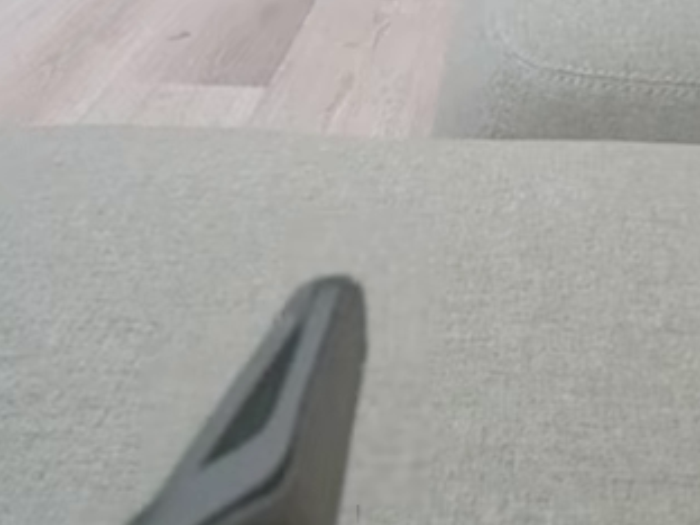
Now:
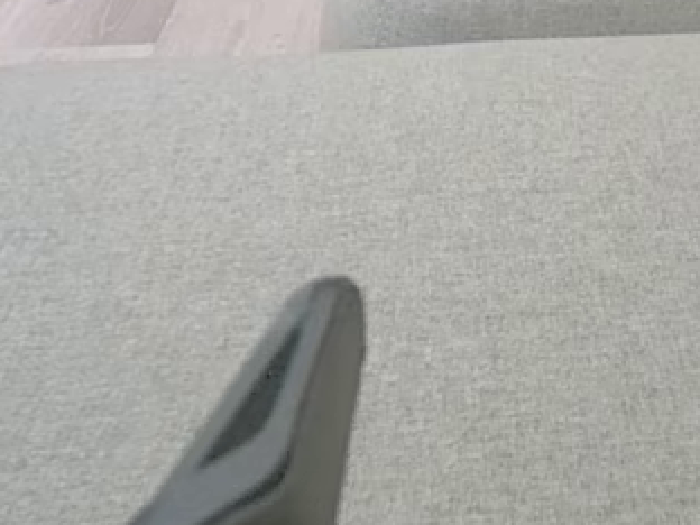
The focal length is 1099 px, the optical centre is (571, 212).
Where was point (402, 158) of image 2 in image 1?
[528, 276]
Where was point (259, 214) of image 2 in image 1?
[374, 327]
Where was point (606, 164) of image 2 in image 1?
out of view
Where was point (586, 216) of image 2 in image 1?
out of view
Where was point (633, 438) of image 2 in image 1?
out of view
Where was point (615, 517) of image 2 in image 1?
out of view
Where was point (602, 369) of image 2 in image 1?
out of view
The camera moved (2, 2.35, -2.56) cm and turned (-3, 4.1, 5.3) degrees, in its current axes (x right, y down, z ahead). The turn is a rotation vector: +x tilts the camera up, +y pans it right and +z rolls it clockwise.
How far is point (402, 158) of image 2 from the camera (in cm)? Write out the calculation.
In image 1: (528, 276)
Lens distortion: small
Corrected for the turn = (528, 276) rotated by (3, -4.1, -5.3) degrees = (453, 226)
Parallax in y = 226 - 158 = 68 px
Pixels from centre = 226 - 212 = 14 px
Depth = (focal length * move down - pixels from centre * move ahead) / parallax = (1099 * 2.35 - 14 * (-2.56)) / 68 = (2582.65 - (-35.84)) / 68 = 2618.49 / 68 = 38.5 cm
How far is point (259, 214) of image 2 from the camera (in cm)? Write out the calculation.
In image 1: (374, 327)
Lens distortion: small
Corrected for the turn = (374, 327) rotated by (3, -4.1, -5.3) degrees = (302, 292)
Parallax in y = 292 - 214 = 78 px
Pixels from centre = 292 - 212 = 80 px
Depth = (focal length * move down - pixels from centre * move ahead) / parallax = (1099 * 2.35 - 80 * (-2.56)) / 78 = (2582.65 - (-204.8)) / 78 = 2787.45 / 78 = 35.7 cm
